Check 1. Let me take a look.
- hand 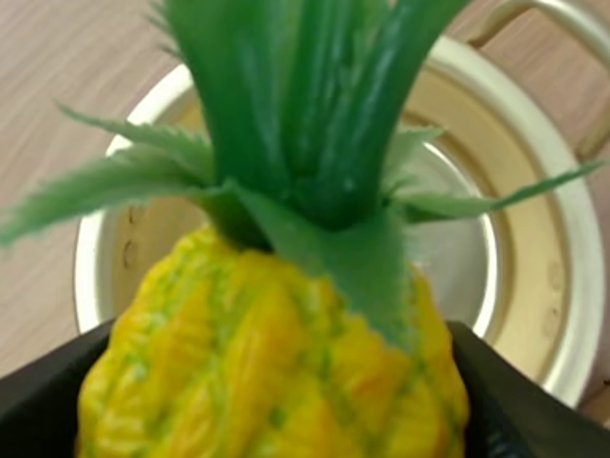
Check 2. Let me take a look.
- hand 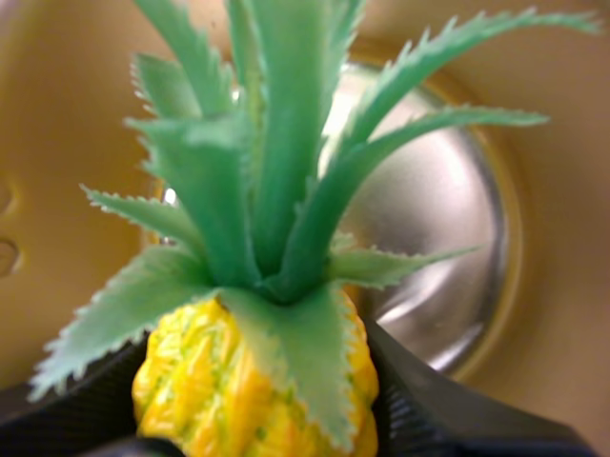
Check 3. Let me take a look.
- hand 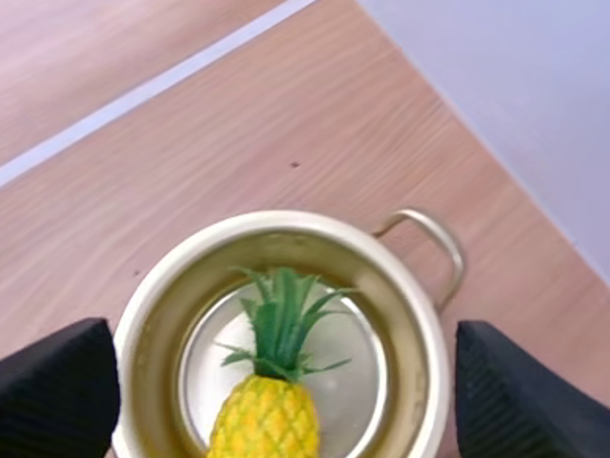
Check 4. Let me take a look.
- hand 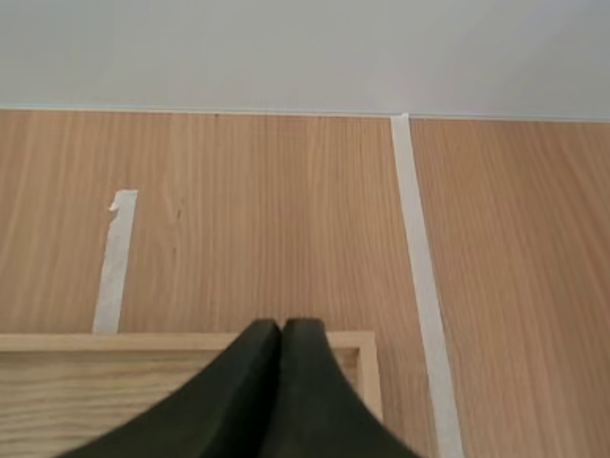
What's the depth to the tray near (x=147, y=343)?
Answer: Somewhere near 29 cm.
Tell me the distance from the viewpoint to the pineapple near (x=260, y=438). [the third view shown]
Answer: Close to 30 cm.
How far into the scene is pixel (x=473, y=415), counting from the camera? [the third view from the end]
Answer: 6 cm, roughly.
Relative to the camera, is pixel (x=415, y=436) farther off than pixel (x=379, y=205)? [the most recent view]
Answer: No
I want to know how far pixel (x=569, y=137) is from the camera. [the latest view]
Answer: Roughly 39 cm.
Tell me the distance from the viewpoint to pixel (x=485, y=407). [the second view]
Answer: 7 cm or so.
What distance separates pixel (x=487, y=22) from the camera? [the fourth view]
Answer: Approximately 33 cm.
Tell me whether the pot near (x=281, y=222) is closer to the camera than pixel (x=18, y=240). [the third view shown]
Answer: Yes
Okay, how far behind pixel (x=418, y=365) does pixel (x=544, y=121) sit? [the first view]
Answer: My estimate is 9 cm.
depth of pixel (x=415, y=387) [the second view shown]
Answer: 8 cm or so.
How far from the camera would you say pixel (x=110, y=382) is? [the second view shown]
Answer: Pixel (x=110, y=382) sits about 8 cm away.
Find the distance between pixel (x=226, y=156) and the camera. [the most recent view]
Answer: Depth: 37 cm.
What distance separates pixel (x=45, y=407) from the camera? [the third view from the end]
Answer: Estimated at 7 cm.
